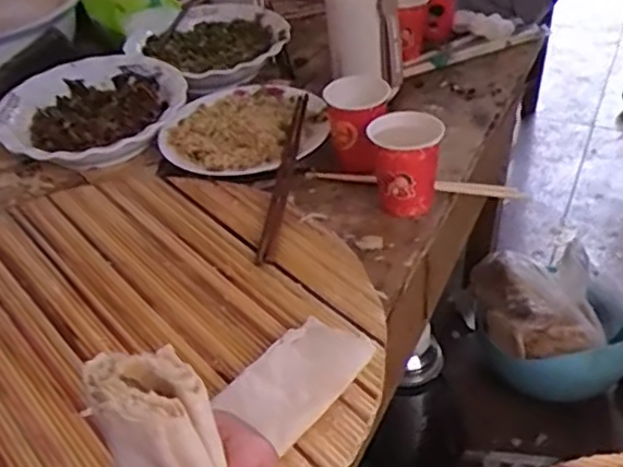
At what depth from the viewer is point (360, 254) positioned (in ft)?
2.183

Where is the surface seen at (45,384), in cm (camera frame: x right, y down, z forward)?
(-21.0, 11.9, 55.6)

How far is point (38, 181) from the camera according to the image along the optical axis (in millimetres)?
810

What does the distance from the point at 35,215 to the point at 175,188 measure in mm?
147

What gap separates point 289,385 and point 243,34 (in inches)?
26.90

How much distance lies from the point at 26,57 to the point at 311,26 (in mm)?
461

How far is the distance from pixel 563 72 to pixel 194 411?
207.0cm

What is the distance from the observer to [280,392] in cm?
50.4

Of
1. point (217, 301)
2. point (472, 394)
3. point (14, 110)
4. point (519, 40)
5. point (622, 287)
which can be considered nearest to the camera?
point (217, 301)

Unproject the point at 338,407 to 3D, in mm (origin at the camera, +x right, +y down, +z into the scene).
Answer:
(19, 124, 506)

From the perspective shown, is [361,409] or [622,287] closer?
[361,409]

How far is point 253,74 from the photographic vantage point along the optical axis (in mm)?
995

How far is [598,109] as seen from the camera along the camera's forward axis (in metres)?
1.876

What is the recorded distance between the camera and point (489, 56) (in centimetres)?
99.8

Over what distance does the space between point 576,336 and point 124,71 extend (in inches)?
28.64

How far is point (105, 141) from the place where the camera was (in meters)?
0.828

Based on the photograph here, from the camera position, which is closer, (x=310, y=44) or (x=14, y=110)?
(x=14, y=110)

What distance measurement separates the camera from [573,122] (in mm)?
1855

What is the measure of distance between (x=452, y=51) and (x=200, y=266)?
0.544 m

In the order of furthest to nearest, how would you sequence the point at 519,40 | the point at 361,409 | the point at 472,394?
1. the point at 472,394
2. the point at 519,40
3. the point at 361,409

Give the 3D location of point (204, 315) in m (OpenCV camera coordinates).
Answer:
(-0.092, 0.071, 0.609)

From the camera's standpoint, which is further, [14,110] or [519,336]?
[519,336]

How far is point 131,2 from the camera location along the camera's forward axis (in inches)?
42.87
